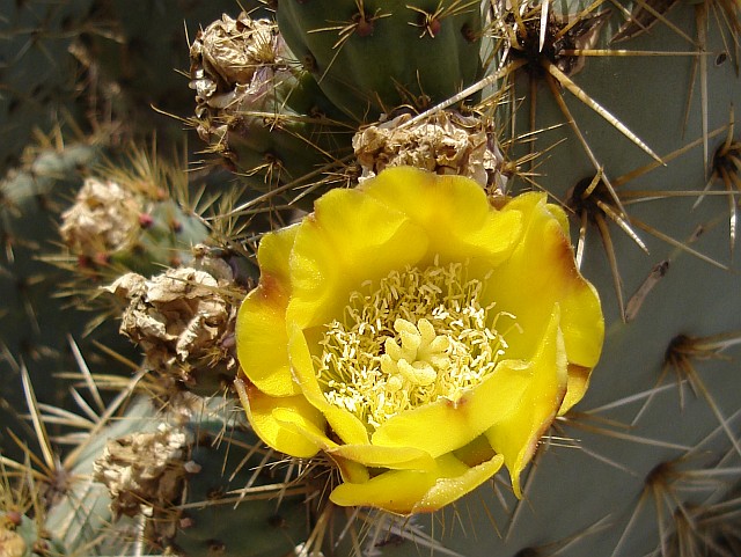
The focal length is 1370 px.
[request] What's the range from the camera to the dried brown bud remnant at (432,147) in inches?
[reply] 10.6
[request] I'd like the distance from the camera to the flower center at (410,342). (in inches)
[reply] 10.9
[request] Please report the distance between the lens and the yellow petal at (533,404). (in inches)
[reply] 10.0
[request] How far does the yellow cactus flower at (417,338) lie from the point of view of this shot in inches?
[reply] 10.9
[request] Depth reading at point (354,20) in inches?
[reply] 11.1
